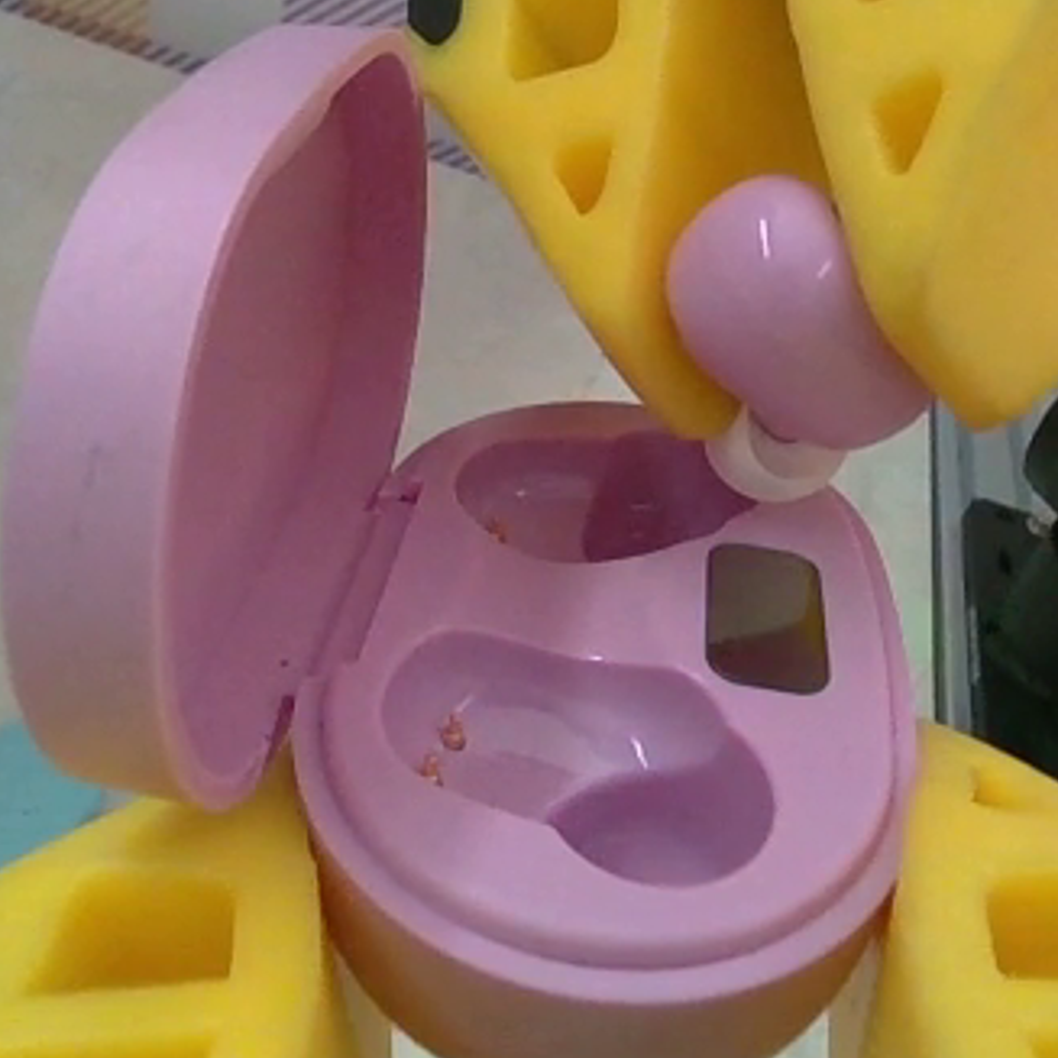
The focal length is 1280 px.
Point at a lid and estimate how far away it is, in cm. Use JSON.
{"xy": [299, 224], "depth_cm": 9.1}
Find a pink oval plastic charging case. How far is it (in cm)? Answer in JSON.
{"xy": [587, 694], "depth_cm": 8.3}
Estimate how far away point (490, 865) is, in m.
0.067
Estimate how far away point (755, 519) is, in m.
0.096
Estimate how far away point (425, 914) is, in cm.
6.6
